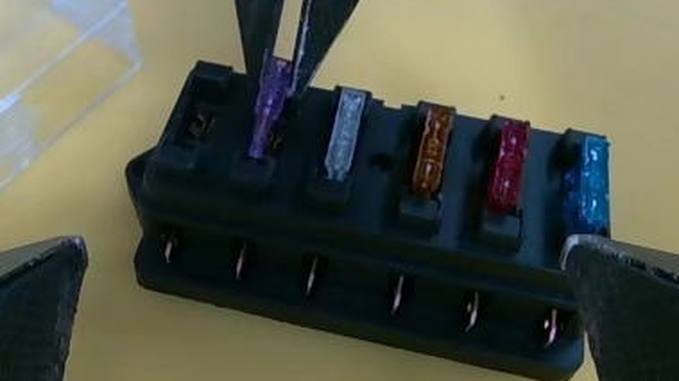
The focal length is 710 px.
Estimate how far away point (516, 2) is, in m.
0.210
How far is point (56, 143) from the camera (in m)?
0.177
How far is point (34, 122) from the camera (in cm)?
18.0
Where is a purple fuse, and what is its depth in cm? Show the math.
Pixel: (276, 81)
Opposite edges: (250, 156), (283, 59)
Apparent size = sqrt((283 - 250)**2 + (156 - 59)**2) = 102 px
Real size ~ 2.1 cm
Depth = focal length * real size / apparent size = 710 * 2.1 / 102 = 14.6 cm
